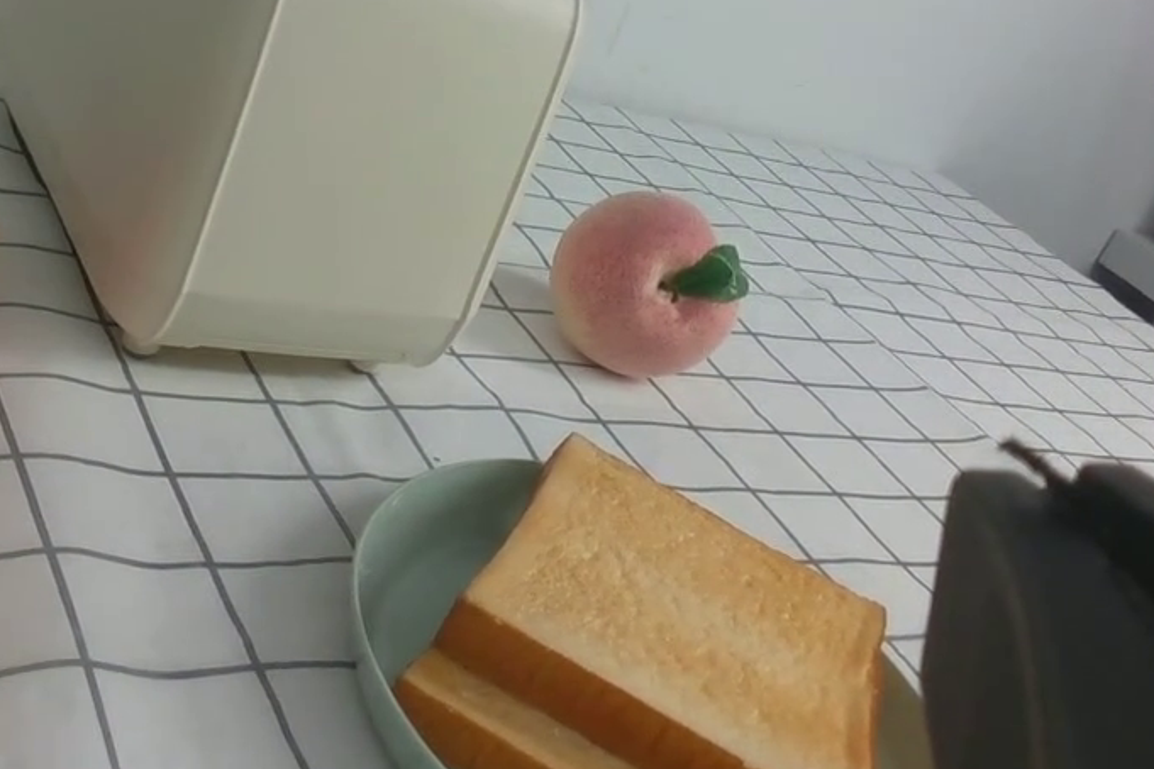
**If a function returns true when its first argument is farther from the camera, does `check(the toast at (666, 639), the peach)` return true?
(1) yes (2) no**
2

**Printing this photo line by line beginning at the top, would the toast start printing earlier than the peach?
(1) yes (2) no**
2

